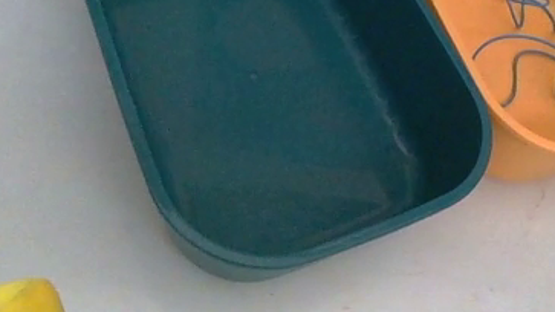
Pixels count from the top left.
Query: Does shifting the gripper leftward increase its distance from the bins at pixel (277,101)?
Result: no
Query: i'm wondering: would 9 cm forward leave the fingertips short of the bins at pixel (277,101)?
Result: yes
